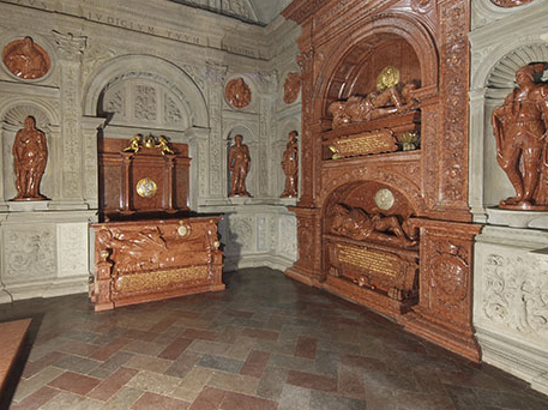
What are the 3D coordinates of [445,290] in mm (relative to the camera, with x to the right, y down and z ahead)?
(1881, 939, 3710)

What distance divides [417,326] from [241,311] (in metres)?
2.14

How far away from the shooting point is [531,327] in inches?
122

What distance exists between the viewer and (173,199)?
6125 millimetres

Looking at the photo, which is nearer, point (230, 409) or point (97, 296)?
point (230, 409)

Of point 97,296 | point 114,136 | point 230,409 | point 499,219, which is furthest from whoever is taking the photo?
point 114,136

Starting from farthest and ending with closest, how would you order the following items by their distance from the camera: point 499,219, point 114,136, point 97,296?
point 114,136, point 97,296, point 499,219

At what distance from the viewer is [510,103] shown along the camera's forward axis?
125 inches

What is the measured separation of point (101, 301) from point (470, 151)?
16.1 ft

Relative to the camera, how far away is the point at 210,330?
3707 mm

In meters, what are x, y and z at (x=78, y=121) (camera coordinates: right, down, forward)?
(-3.23, -1.37, 4.82)

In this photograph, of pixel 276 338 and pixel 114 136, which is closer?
pixel 276 338

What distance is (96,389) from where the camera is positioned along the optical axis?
2.58m

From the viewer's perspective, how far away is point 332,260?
5.47 metres

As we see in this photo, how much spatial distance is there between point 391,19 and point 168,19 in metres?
3.83

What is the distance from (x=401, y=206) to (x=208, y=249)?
3.05 m

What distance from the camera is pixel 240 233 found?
21.3 feet

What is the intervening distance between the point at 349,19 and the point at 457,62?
2.01 meters

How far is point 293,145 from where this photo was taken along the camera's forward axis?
6129mm

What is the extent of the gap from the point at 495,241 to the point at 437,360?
131 cm

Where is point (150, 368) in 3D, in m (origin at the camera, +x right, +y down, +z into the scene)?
(-1.16, 1.52, 2.91)

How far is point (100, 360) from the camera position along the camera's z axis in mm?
3002

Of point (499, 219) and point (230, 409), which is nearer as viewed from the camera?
point (230, 409)
